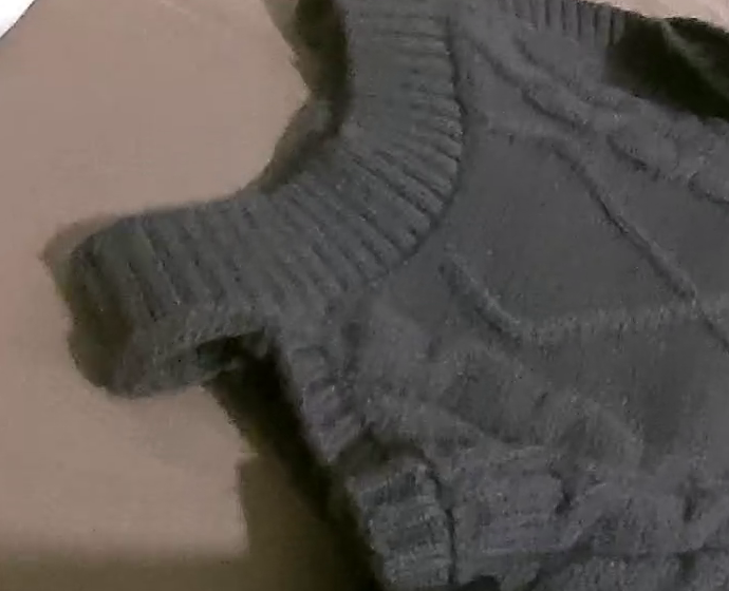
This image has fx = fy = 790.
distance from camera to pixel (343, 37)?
24.4 centimetres
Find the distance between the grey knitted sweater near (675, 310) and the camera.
22.8 centimetres
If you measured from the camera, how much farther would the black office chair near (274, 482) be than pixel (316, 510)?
Not in view
